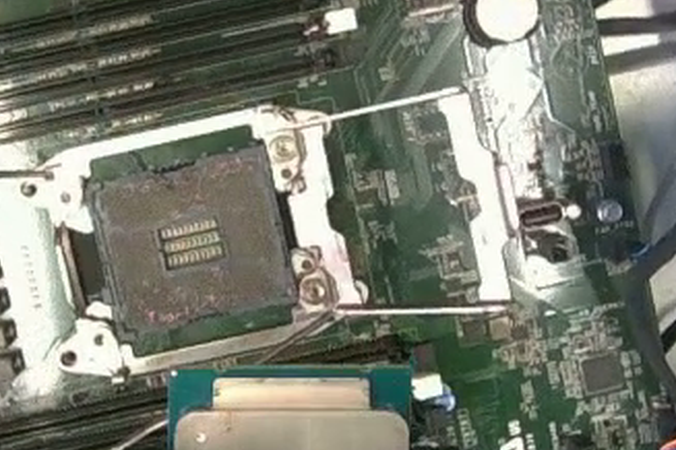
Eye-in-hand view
| true width of the chip at (191, 238) | 5.8 centimetres |
